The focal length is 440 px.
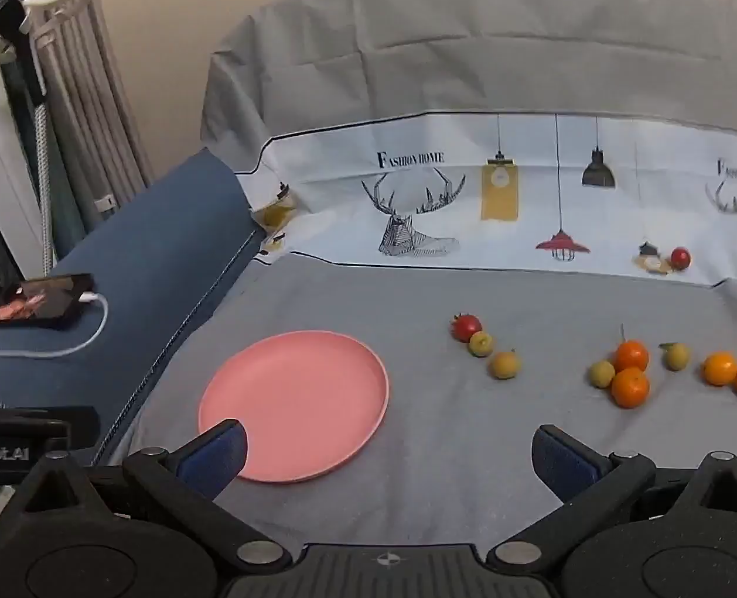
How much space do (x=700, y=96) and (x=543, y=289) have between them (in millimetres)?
471

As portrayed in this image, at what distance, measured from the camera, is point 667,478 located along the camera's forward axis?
72 millimetres

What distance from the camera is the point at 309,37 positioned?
65.8cm

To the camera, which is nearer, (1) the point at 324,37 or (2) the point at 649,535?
(2) the point at 649,535

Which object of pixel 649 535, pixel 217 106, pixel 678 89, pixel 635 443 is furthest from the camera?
pixel 217 106

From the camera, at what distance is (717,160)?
1.778ft

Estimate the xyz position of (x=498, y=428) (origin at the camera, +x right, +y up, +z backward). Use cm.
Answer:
(12.0, -12.0, -38.1)

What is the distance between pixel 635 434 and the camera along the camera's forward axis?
0.337 meters

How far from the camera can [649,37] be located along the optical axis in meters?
0.515

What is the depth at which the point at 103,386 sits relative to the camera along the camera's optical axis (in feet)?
1.300

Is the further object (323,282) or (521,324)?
(323,282)

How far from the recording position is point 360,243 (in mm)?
687

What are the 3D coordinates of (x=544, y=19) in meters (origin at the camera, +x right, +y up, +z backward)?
(0.271, 0.452, -0.555)

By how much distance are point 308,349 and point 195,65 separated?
814 mm

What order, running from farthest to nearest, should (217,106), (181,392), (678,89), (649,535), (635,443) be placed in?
(217,106) > (678,89) > (181,392) > (635,443) > (649,535)

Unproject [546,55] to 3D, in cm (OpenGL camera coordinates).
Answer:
(27.4, 39.1, -57.8)

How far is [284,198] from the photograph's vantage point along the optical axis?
2.376ft

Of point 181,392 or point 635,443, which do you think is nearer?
point 635,443

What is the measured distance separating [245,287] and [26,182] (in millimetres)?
829

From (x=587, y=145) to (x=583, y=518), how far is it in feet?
2.318

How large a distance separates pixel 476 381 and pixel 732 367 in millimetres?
286

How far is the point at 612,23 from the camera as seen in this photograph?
1.727ft

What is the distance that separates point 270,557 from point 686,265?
0.644 meters
